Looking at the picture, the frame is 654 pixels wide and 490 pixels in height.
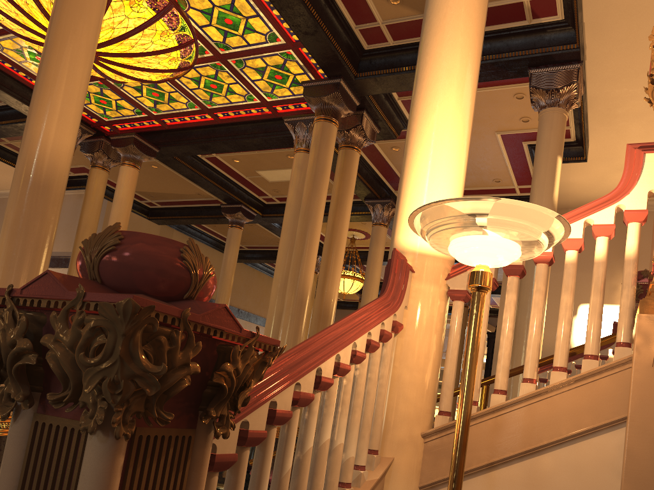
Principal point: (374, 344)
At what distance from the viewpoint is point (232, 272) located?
1373 cm

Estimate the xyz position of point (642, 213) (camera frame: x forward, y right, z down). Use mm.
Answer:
(2508, 1218, -590)

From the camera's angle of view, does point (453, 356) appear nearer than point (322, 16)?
Yes

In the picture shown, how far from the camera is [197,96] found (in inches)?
372

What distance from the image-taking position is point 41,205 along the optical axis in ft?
13.6

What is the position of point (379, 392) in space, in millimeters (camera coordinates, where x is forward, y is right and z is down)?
(2607, 45, 227)

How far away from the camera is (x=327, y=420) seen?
2.12 meters

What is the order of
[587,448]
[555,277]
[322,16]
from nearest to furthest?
1. [587,448]
2. [322,16]
3. [555,277]

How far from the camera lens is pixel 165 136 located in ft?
35.9

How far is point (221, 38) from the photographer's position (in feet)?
25.6

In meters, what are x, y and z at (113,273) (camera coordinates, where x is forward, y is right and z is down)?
(1.12, -0.52, -0.14)

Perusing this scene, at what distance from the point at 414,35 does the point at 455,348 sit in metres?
6.06

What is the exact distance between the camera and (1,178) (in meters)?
15.5

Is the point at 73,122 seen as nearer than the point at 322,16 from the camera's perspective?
Yes

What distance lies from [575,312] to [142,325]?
12018mm

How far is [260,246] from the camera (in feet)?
60.7

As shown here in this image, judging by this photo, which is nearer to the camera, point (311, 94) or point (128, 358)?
point (128, 358)

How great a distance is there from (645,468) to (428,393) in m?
1.00

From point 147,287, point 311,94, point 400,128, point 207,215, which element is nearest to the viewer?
point 147,287

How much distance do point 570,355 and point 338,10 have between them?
536 centimetres

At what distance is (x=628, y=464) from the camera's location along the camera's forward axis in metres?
2.23

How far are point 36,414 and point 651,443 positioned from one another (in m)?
2.12

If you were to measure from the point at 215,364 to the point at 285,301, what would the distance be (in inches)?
261
